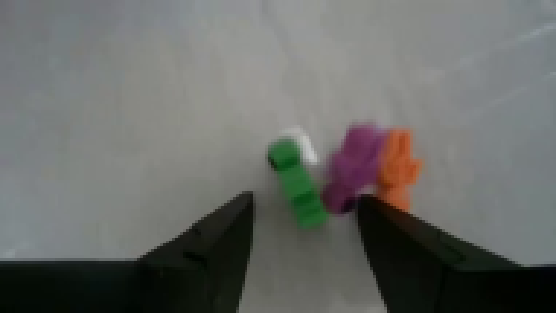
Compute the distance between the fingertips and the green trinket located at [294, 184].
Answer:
1.5 centimetres
